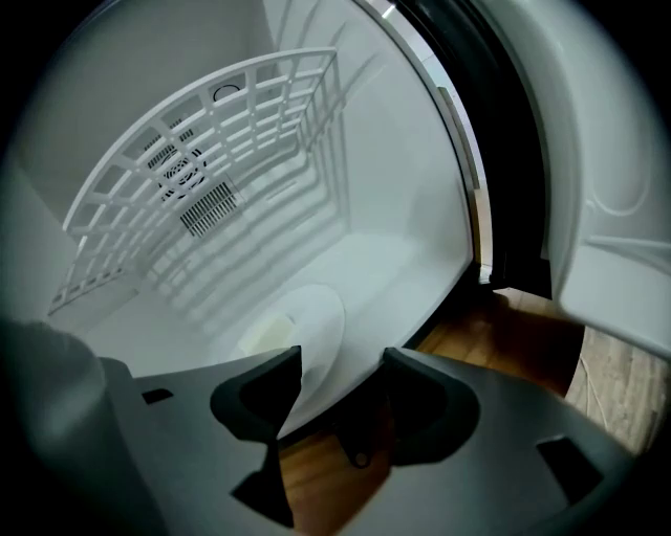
The image puts pixel (408, 208) at a depth of 151 mm.
In this image, the depth of the compartment floor at (404, 258) is roughly 167 mm.
The camera sees pixel (356, 244) at a depth of 251 mm.
